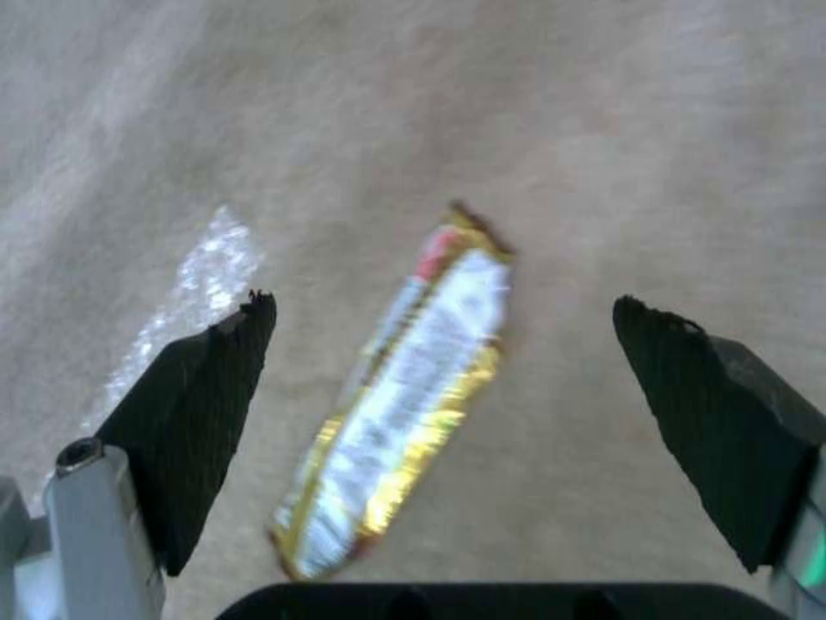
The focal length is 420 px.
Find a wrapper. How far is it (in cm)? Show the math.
Pixel: (431, 354)
Edges: (350, 375), (450, 434)
Apparent size = sqrt((450 - 350)^2 + (434 - 375)^2) = 116 px
Real size ≈ 6.9 cm
Distance = focal length * real size / apparent size = 420 * 6.9 / 116 = 25.0 cm
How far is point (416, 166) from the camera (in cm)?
27.9
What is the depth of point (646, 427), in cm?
23.6
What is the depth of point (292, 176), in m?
0.294
